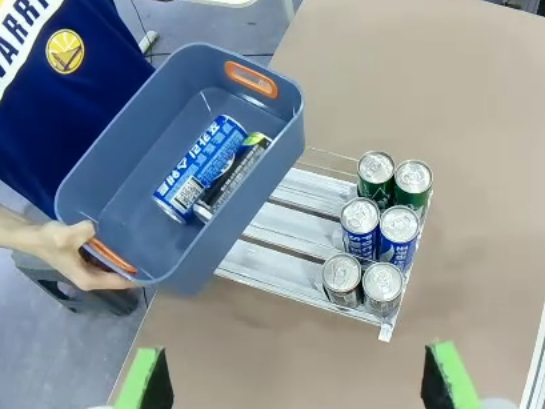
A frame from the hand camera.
<question>Which has the larger distance to the camera, the point at (9, 199) or the point at (464, 216)? Format: JSON</question>
<answer>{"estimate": "point at (9, 199)"}</answer>
<question>Please verify whether the lens is less than 3600 millimetres from the point at (13, 335). Format: JSON</question>
<answer>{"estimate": true}</answer>
<question>how far is the point at (172, 225) from the point at (147, 236) in real life
In mm, please. Format: JSON</question>
<answer>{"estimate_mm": 36}</answer>
<question>What's the camera's distance to the point at (337, 259)? In mm, please. Format: JSON</question>
<answer>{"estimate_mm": 610}</answer>
<question>distance camera the point at (147, 236)
In mm, please. Format: JSON</question>
<answer>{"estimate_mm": 601}</answer>
<question>Distance of the point at (464, 216) relative to the point at (59, 175)? In mm, please. Format: JSON</question>
<answer>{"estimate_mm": 638}</answer>
